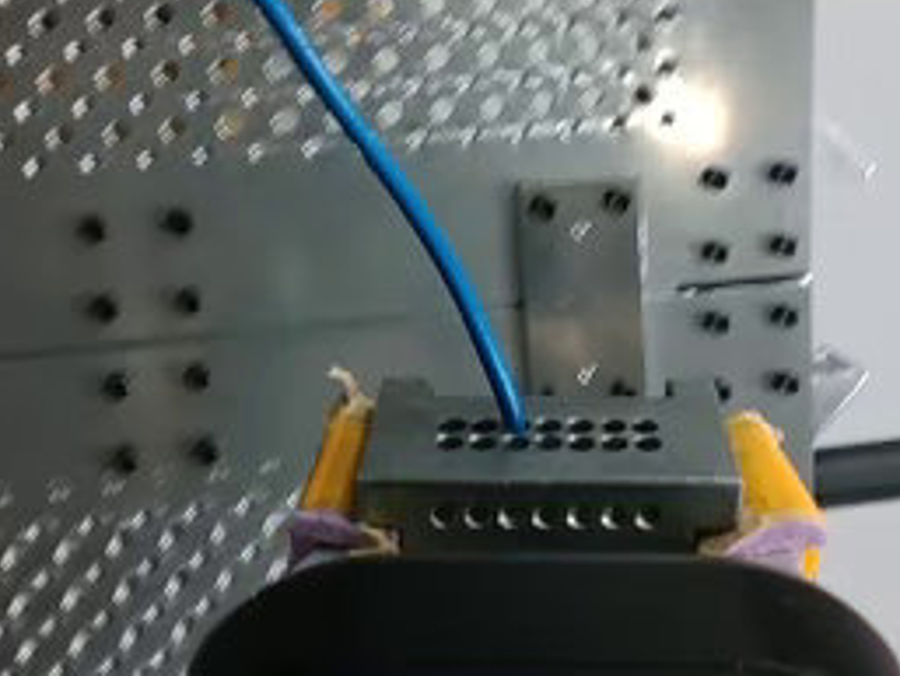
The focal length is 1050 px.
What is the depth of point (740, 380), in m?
0.454
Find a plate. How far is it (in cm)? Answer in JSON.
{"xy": [583, 285], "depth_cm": 43.2}
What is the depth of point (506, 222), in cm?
42.6
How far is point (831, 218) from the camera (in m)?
0.455
